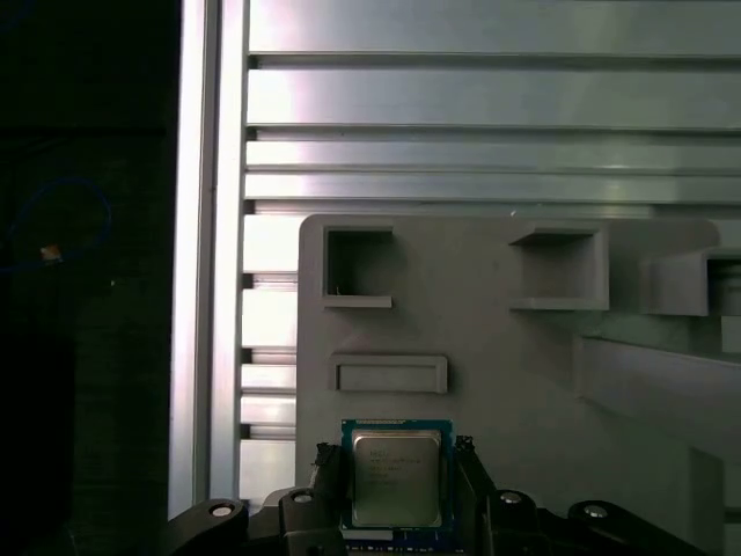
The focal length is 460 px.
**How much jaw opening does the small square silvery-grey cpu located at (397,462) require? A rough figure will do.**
Approximately 3 centimetres

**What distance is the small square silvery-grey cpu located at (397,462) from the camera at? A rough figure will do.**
Approximately 14 centimetres

